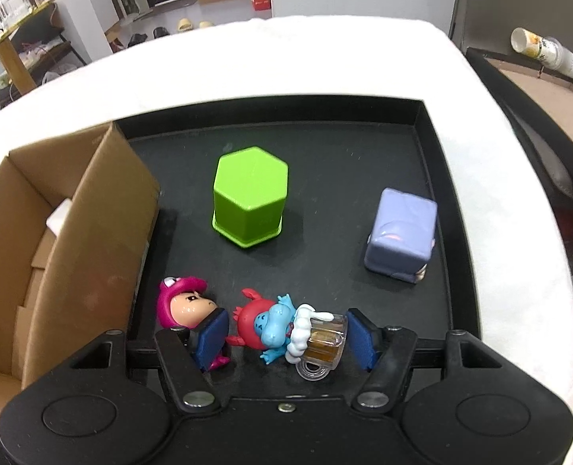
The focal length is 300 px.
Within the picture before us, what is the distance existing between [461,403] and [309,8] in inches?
65.11

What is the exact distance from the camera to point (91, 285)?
0.14m

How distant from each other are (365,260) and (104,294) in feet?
0.56

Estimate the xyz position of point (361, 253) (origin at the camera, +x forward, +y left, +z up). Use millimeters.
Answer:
(213, -55, -15)

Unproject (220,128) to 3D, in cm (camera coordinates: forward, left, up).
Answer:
(29.2, 6.9, 11.0)

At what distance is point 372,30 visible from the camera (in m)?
0.41

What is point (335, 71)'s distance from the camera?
0.34 meters

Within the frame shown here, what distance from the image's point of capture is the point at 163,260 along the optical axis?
225 mm

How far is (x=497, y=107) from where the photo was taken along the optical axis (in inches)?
11.68

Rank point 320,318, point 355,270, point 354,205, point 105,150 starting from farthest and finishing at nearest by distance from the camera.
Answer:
point 354,205 > point 355,270 > point 105,150 > point 320,318

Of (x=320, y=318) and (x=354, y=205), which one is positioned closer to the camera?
(x=320, y=318)

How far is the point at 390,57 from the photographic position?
0.36m

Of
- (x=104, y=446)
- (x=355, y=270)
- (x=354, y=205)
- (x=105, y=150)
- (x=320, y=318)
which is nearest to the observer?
(x=104, y=446)

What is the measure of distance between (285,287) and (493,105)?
0.36 m

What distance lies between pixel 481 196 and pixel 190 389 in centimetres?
26.9

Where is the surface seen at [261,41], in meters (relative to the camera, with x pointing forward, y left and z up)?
(0.413, 0.042, 0.317)

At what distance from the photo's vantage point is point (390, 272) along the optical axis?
195 millimetres

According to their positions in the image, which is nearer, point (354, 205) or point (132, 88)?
point (354, 205)

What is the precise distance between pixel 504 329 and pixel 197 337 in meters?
0.21

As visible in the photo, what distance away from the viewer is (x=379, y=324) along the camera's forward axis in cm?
18.6

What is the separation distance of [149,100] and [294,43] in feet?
0.78

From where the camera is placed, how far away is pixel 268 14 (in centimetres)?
161.8
